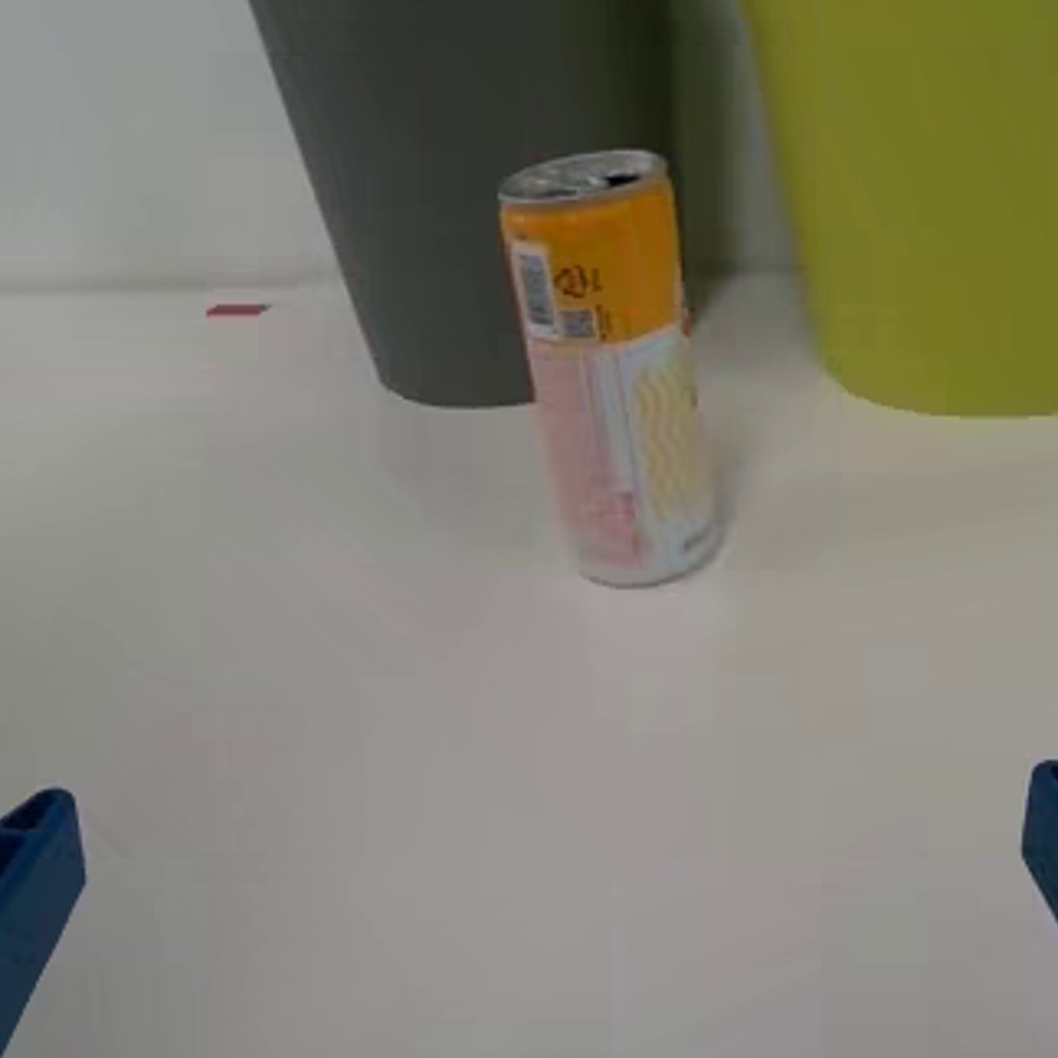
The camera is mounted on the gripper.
gripper opening for the can seen at (610,371) (cm)	5.0
the can seen at (610,371) overall length (cm)	14.1
the can seen at (610,371) depth (cm)	38.8
